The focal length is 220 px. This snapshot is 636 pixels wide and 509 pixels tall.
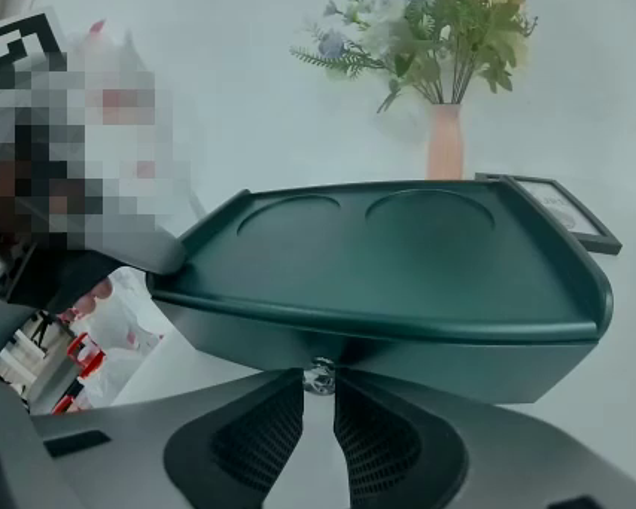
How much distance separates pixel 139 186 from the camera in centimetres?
52.5

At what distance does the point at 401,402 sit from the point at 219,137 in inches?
24.31

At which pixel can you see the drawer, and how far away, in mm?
[480, 363], 74 mm

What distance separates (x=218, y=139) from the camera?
505 mm

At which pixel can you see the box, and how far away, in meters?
[407, 258], 0.106 meters

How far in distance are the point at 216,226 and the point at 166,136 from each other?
0.60 m

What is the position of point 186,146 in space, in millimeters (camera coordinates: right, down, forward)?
(-366, -304, 545)

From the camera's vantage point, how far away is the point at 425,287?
89 mm

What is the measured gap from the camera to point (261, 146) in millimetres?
485

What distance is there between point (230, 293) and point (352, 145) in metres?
0.41

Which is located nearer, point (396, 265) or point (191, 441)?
point (191, 441)

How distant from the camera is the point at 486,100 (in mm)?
278

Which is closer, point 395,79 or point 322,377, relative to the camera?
point 322,377

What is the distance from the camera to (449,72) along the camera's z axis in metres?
0.23

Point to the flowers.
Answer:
[437,20]

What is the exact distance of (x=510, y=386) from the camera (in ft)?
0.26

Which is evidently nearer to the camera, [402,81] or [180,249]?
[180,249]

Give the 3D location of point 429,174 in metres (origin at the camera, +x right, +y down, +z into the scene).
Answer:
(0.175, -0.125, 0.322)

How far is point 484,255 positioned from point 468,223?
0.03 metres

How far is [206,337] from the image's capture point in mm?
137

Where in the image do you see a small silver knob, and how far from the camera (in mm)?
[319,375], 108 mm
